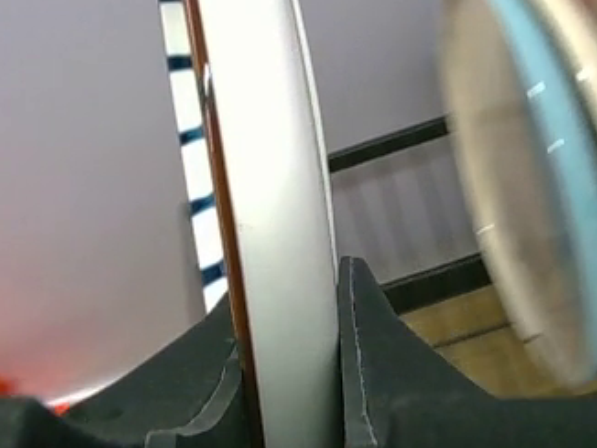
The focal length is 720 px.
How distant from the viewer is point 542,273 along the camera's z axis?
14.69 inches

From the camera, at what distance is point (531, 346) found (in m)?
0.374

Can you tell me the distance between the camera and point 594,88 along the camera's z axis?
25.3 centimetres

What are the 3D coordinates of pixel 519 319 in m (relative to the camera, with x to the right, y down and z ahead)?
(0.121, 0.052, 0.390)

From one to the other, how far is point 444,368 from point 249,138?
37mm

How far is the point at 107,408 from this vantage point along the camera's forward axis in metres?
0.076

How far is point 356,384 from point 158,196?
470 mm

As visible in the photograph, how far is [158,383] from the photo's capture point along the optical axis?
0.282 ft

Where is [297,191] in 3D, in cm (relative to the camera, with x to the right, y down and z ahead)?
(0.0, -0.4, 9.1)

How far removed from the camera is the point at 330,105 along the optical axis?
49.3 centimetres

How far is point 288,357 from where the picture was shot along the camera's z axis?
9.2 centimetres

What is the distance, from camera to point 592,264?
26.4 cm

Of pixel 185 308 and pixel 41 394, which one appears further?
pixel 41 394

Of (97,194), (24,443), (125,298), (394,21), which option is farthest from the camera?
(125,298)

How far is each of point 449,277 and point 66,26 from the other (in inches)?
14.34

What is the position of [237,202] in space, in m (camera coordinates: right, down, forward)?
(-0.007, -0.003, 0.089)

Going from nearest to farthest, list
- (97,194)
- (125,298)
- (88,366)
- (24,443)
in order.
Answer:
(24,443)
(97,194)
(125,298)
(88,366)

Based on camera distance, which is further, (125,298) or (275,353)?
(125,298)

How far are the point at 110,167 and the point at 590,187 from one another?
350 millimetres

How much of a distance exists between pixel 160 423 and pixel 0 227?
1.682ft

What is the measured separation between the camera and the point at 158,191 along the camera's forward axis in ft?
1.752

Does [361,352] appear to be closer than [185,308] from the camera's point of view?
Yes

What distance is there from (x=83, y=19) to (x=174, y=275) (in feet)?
0.820
